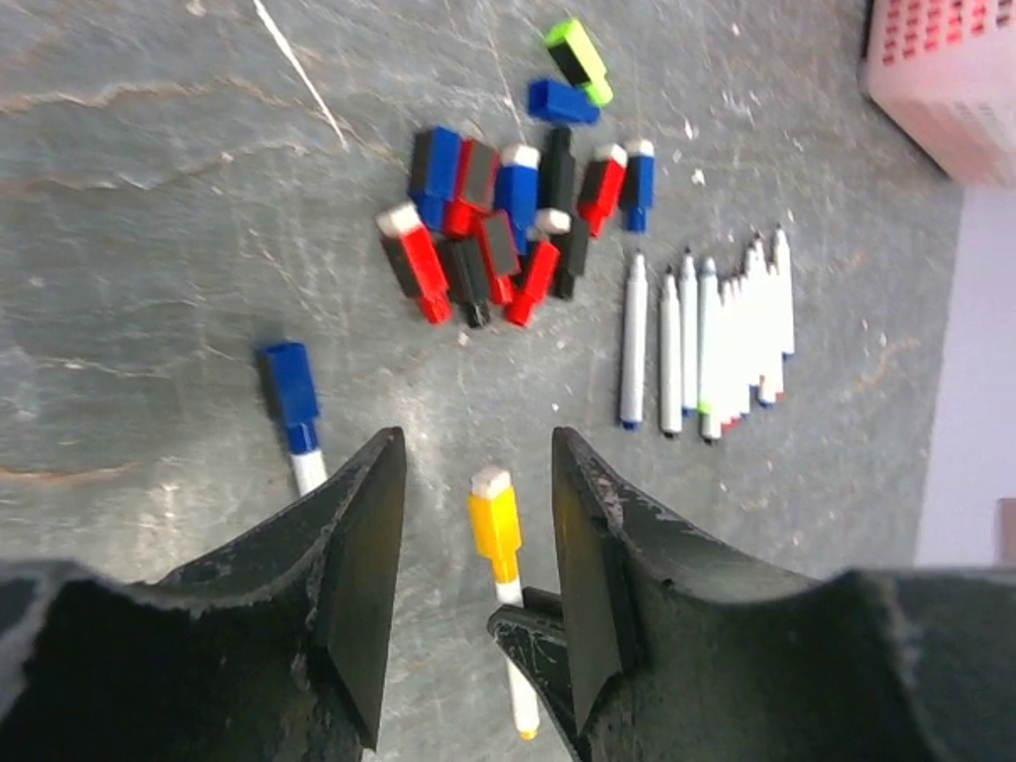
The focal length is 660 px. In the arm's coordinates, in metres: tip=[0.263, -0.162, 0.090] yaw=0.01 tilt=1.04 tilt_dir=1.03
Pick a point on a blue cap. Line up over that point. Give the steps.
Blue cap: at (291, 386)
Spot straight below the gripper: (326, 410)
Offset right in the picture ≈ -0.012 m
Offset up in the picture ≈ 0.009 m
Picture right, in the arm's axes = (cos(yaw), sin(yaw)) = (cos(0.01), sin(0.01)) = (1.000, 0.010)
Picture up, in the arm's axes = (-sin(yaw), cos(yaw)) = (-0.010, 1.000)
Move = offset right × picture right + offset up × picture up = -0.012 × (1.000, 0.010) + 0.009 × (-0.010, 1.000) = (-0.012, 0.009) m
Goal = tip + move = (0.263, -0.162) + (-0.012, 0.009) = (0.251, -0.153) m
Length of the move = √((-0.012)² + 0.009²) = 0.015 m
Lined up to begin with (within 0.02 m)? 0.015 < 0.02, so yes
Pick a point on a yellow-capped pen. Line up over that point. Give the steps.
Yellow-capped pen: at (493, 500)
Spot straight below the gripper: (326, 410)
Offset right in the picture ≈ 0.048 m
Offset up in the picture ≈ -0.031 m
Picture right, in the arm's axes = (cos(yaw), sin(yaw)) = (cos(0.01), sin(0.01)) = (1.000, 0.010)
Picture up, in the arm's axes = (-sin(yaw), cos(yaw)) = (-0.010, 1.000)
Move = offset right × picture right + offset up × picture up = 0.048 × (1.000, 0.010) + (-0.031) × (-0.010, 1.000) = (0.048, -0.031) m
Goal = tip + move = (0.263, -0.162) + (0.048, -0.031) = (0.311, -0.193) m
Length of the move = √(0.048² + (-0.031)²) = 0.057 m
Lined up to begin with (within 0.02 m)? 0.057 ≥ 0.02, so no
